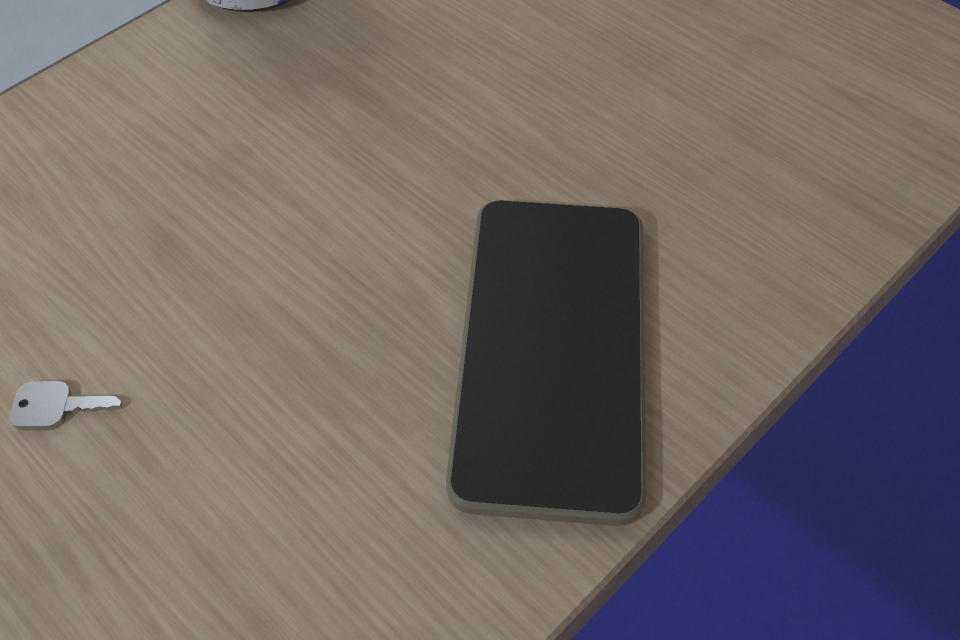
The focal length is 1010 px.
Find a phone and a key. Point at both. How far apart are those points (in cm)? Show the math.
Phone: at (552, 367), depth ≈ 41.0 cm
Key: at (52, 405), depth ≈ 40.4 cm
Gap in the image plane ≈ 20.1 cm
Depth gap = 41.0 - 40.4 = 0.6 cm
Straight-line distance = √(gap in the image plane² + depth gap²) = √(20.1² + 0.6²) = 20.1 cm
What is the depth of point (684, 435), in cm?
40.1
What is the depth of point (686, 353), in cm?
42.4
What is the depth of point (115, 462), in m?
0.393
